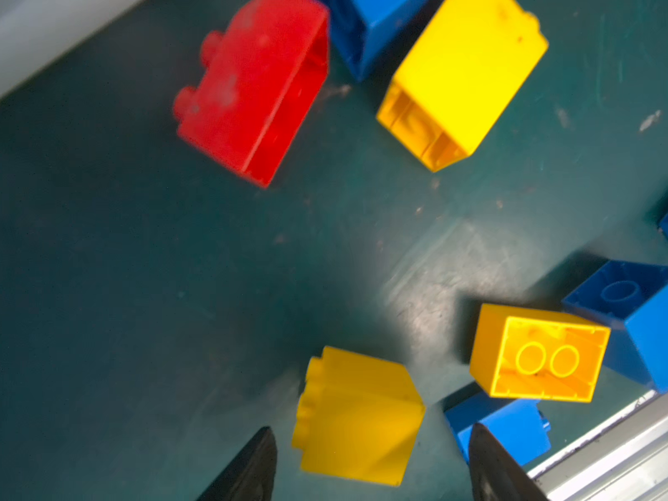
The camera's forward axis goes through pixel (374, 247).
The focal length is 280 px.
> How is the legos positioned relative to the gripper's fingertips? Answer with x, y, z in millimeters, where the camera axes are x forward, y left, z up.
(-9, -29, 104)
